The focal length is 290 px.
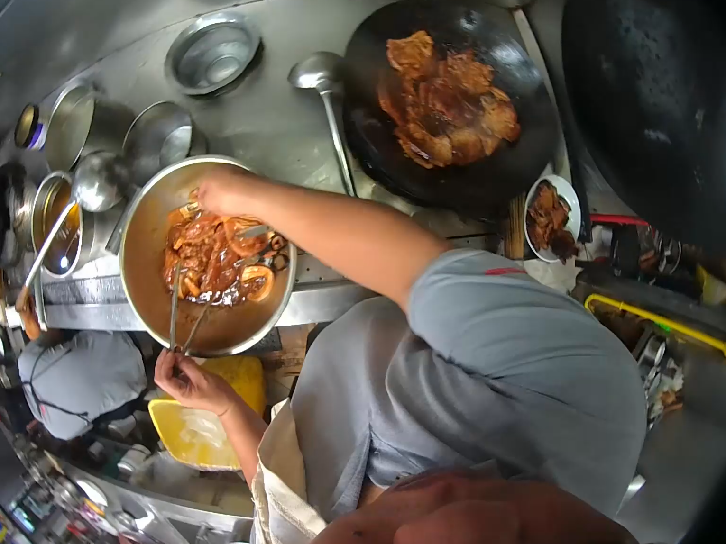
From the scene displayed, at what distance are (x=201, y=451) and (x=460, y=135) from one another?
1.430 m

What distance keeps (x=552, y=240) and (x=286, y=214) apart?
699 millimetres

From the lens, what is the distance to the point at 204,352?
0.443m

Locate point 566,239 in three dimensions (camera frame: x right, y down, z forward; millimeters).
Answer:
(553, -78, 645)

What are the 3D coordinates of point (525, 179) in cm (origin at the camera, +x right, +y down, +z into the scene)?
(39.8, -21.3, 59.8)

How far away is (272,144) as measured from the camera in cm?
57.3

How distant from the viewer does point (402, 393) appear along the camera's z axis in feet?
0.733

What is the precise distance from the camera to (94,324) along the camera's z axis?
581mm

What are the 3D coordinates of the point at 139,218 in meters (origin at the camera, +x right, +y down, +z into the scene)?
(-0.430, -0.098, 0.435)

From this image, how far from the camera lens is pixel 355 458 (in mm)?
203

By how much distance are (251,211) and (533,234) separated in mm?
644

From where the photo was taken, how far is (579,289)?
146.7 cm

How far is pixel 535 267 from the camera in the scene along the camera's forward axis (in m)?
0.952

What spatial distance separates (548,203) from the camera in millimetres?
626

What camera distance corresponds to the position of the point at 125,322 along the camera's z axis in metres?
0.565
